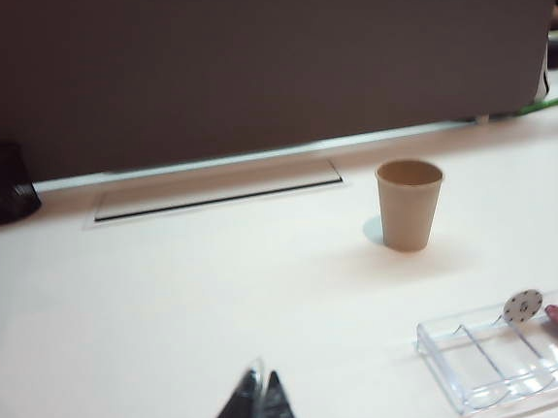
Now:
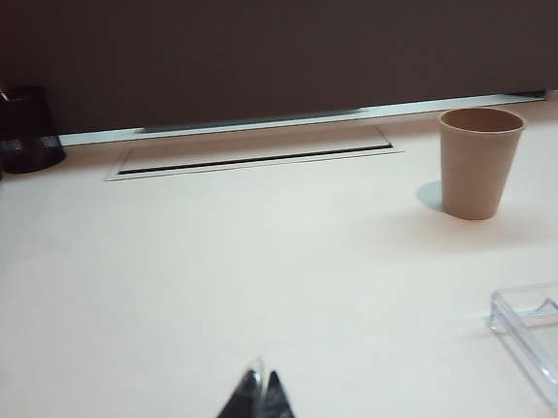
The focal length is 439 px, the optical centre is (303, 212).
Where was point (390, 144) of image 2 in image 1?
[340, 178]
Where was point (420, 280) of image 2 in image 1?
[364, 313]
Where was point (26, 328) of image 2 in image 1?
[34, 381]
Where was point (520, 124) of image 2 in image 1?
[440, 176]
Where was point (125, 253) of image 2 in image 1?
[111, 303]
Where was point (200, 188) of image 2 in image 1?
[172, 232]
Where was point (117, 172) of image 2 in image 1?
[93, 219]
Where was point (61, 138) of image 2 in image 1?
[36, 186]
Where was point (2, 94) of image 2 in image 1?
out of view
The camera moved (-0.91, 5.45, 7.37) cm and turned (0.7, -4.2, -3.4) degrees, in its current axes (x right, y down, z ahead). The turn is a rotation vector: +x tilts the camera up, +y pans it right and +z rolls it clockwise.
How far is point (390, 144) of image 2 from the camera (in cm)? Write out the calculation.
Match in image 1: (340, 178)
Lens distortion: small
Corrected for the turn = (340, 178) rotated by (-0.7, 4.2, 3.4) degrees = (374, 186)
Shift in y = 186 − 144 = 42 px
Pixels from centre = 186 − 212 = -26 px
Depth = (focal length × move down − pixels from centre × move ahead) ÷ shift = (439 × 5.45 − (-26) × 7.37) ÷ 42 = (2392.55 − (-191.62)) ÷ 42 = 2584.17 ÷ 42 = 61.5 cm
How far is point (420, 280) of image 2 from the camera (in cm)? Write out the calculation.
Match in image 1: (364, 313)
Lens distortion: small
Corrected for the turn = (364, 313) rotated by (-0.7, 4.2, 3.4) degrees = (391, 324)
Shift in y = 324 − 280 = 44 px
Pixels from centre = 324 − 212 = 112 px
Depth = (focal length × move down − pixels from centre × move ahead) ÷ shift = (439 × 5.45 − 112 × 7.37) ÷ 44 = (2392.55 − 825.44) ÷ 44 = 1567.11 ÷ 44 = 35.6 cm
